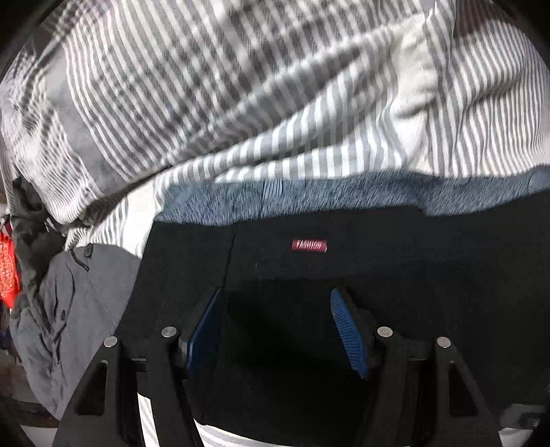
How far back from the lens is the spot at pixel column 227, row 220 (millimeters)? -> 180
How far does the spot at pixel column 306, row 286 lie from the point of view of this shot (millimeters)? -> 137
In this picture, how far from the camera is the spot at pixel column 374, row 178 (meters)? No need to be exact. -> 0.16
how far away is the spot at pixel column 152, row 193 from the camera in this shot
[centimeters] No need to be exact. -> 23
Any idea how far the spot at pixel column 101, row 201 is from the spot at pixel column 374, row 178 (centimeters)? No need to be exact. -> 39
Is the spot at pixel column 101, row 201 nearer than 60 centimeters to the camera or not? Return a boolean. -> true
